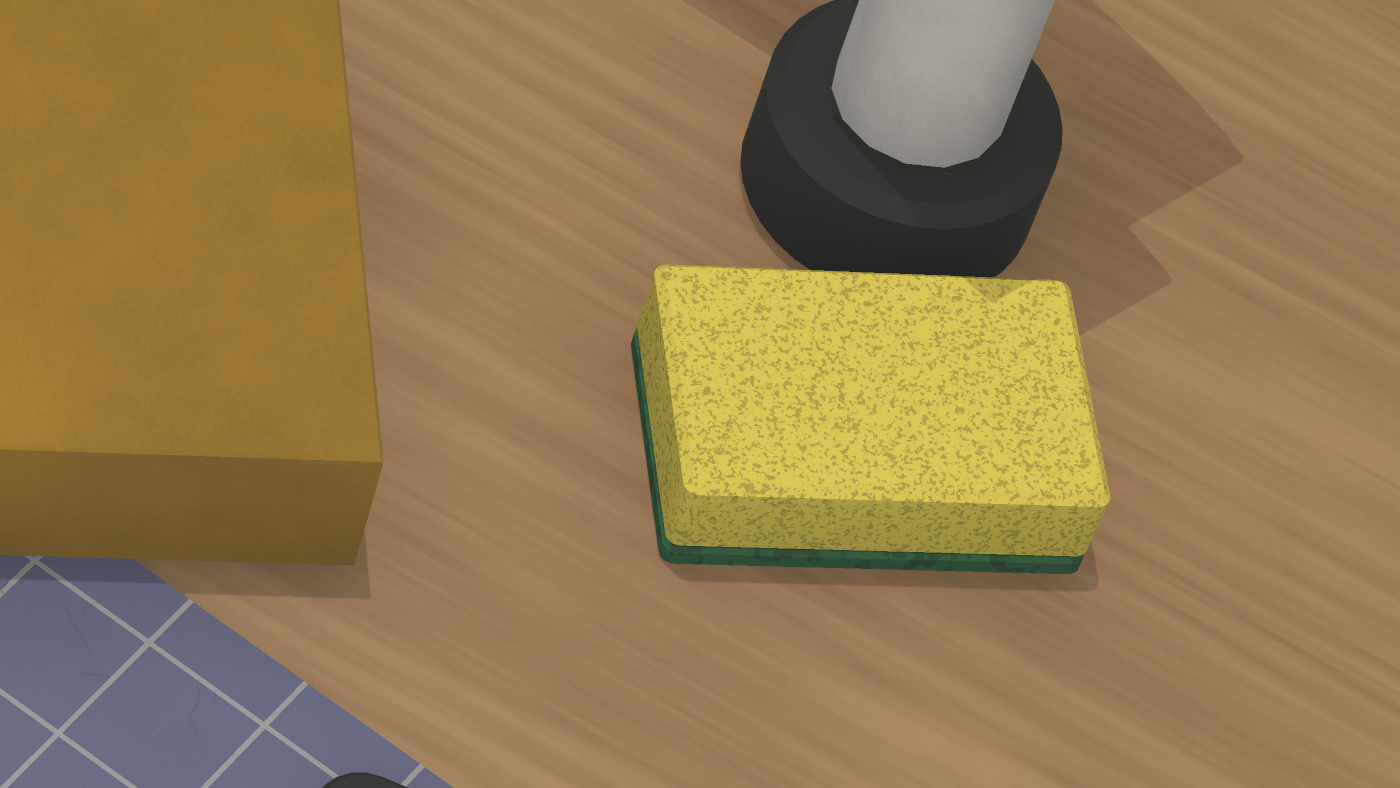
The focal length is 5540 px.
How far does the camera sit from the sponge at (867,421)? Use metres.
It's roughly 1.22 m from the lens.
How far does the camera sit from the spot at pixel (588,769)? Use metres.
It's roughly 1.18 m from the lens.
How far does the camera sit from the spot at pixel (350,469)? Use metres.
It's roughly 1.17 m from the lens.
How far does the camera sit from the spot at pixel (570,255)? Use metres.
It's roughly 1.26 m from the lens.
